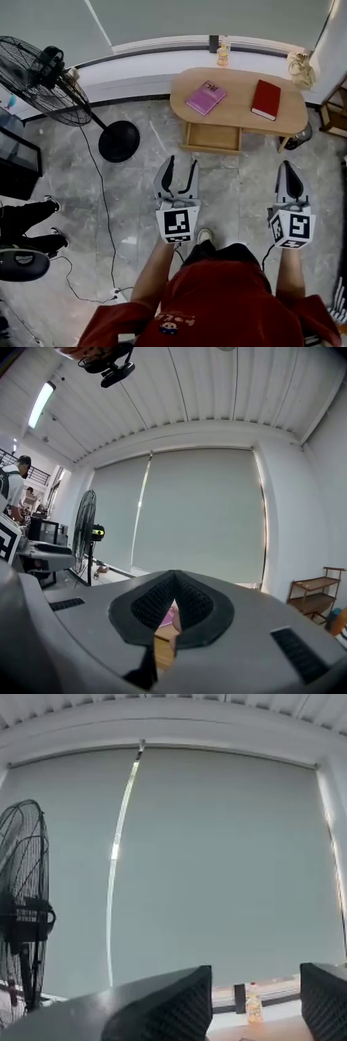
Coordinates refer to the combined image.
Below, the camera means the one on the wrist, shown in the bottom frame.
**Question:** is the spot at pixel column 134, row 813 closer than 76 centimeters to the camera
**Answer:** No

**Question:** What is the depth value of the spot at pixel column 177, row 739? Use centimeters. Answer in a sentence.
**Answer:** The spot at pixel column 177, row 739 sits 159.1 centimeters from the camera.

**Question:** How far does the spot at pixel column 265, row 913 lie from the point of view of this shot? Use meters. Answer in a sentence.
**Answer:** From the lens, the spot at pixel column 265, row 913 is about 1.110 meters away.

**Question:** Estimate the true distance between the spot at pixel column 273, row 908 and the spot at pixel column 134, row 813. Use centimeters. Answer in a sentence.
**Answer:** The distance from the spot at pixel column 273, row 908 to the spot at pixel column 134, row 813 is 124.4 centimeters.

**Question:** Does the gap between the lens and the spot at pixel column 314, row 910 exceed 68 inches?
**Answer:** No

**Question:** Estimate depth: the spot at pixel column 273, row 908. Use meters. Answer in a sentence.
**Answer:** In camera coordinates, the spot at pixel column 273, row 908 has a depth of 1.110 meters.

